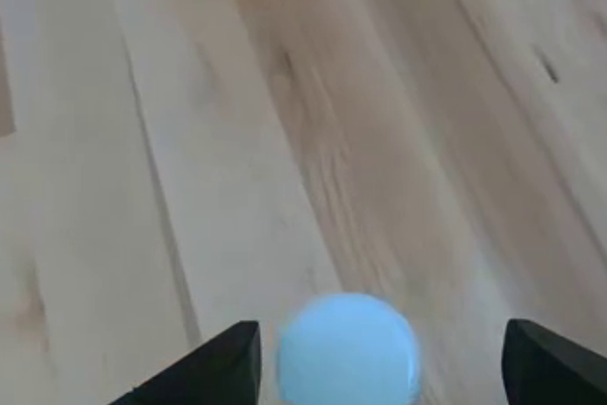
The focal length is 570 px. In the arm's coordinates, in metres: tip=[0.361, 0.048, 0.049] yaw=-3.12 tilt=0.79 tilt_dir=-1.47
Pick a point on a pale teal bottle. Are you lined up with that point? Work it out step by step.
Pale teal bottle: at (351, 365)
Where the gripper would land if lowered vertically: (386, 343)
Gap right in the picture ~ -0.007 m
Gap up in the picture ~ -0.005 m
Picture right, in the arm's axes = (cos(yaw), sin(yaw)) = (cos(-3.12), sin(-3.12)) = (-1.000, -0.022)
Picture up, in the arm's axes = (-sin(yaw), cos(yaw)) = (0.022, -1.000)
Move = gap right * picture right + gap up * picture up = -0.007 * (-1.000, -0.022) + (-0.005) * (0.022, -1.000) = (0.007, 0.005) m
Target = tip + move = (0.361, 0.048) + (0.007, 0.005) = (0.368, 0.053) m
Distance to move = sqrt(0.007**2 + 0.005**2) = 0.009 m
Lined up (within 0.02 m)? 0.009 < 0.02, so yes
